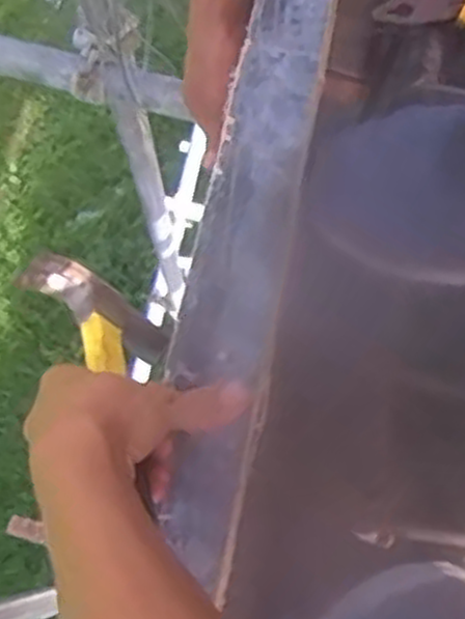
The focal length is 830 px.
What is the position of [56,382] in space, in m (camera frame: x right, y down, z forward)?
(-0.091, 0.038, 0.427)

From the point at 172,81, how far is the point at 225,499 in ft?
2.249

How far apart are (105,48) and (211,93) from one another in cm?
43.9

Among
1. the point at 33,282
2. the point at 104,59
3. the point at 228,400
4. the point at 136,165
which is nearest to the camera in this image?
the point at 228,400

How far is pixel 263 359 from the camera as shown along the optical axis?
0.465 meters

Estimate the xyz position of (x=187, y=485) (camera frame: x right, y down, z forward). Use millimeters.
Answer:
(-24, 94, 448)

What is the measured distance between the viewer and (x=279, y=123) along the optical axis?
501 millimetres

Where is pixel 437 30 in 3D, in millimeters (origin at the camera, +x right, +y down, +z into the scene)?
(149, -204, 604)

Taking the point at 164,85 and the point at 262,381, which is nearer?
the point at 262,381

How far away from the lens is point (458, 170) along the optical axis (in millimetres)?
541

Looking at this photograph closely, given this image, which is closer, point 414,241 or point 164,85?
point 414,241

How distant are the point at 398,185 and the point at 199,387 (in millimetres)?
200

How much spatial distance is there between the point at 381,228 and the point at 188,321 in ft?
0.540

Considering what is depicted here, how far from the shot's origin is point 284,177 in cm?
48.6

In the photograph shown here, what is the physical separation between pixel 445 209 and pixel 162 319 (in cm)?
198.7

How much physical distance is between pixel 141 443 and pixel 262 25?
0.286 m

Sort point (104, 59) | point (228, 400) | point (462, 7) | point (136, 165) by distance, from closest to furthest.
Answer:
point (228, 400) < point (462, 7) < point (104, 59) < point (136, 165)

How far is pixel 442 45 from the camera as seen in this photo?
0.599 meters

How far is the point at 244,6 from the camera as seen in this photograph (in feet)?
1.817

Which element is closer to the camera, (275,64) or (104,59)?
(275,64)

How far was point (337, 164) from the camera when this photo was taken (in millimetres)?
557

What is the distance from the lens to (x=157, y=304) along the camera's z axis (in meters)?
2.545

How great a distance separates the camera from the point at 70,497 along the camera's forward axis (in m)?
0.303
